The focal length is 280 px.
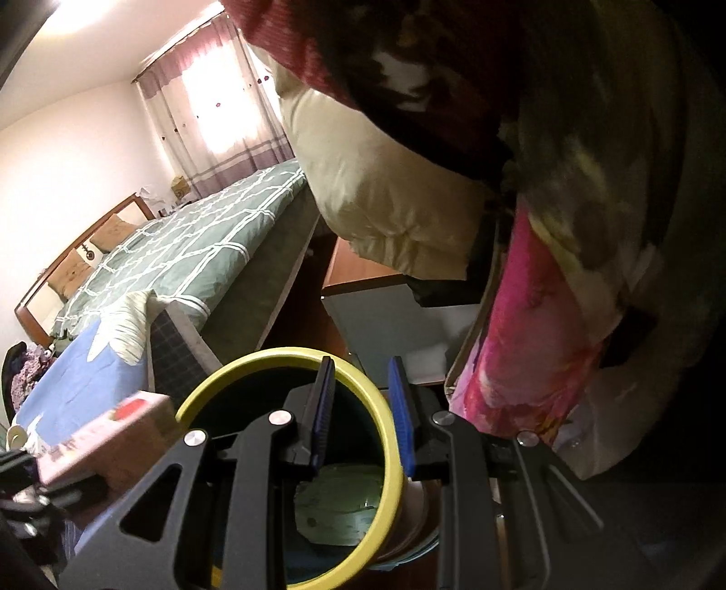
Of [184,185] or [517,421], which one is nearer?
[517,421]

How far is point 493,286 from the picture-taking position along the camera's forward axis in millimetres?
146

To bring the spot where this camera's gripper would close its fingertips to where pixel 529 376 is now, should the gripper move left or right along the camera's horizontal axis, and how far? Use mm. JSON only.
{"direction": "right", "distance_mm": 45}

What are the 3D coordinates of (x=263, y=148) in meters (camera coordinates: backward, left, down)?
(-2.557, 1.034, -1.587)

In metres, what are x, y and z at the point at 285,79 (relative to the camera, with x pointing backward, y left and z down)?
(-0.123, 0.044, -0.128)

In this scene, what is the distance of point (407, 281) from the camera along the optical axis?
0.329 metres

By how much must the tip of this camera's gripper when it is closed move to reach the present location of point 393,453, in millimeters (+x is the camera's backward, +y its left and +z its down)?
(-32, -21, 65)

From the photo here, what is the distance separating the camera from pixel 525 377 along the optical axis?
0.212 ft

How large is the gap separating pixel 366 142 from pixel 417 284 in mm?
222

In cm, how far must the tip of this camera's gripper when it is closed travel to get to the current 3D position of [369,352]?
52.4

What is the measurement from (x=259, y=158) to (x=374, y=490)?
3114 millimetres

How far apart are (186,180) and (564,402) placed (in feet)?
12.540

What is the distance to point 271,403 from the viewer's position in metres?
0.281

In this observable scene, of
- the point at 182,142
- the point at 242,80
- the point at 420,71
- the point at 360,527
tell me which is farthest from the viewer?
the point at 182,142

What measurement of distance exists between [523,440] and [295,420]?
0.224ft

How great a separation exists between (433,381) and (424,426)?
2.258 feet

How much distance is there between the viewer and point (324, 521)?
302 mm

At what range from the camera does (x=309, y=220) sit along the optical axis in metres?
1.602

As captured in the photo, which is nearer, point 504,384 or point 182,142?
point 504,384

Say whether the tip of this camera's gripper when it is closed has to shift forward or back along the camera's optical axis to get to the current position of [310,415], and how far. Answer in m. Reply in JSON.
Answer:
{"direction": "back", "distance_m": 0.049}

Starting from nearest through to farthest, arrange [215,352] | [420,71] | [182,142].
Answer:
[420,71] → [215,352] → [182,142]

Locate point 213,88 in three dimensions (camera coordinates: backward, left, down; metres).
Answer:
(-2.074, 1.603, -2.264)

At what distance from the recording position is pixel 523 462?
0.181 ft

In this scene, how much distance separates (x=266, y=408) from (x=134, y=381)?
0.172 meters

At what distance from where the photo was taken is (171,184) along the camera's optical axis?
2.786 metres

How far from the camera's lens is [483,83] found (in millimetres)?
52

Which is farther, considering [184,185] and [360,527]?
[184,185]
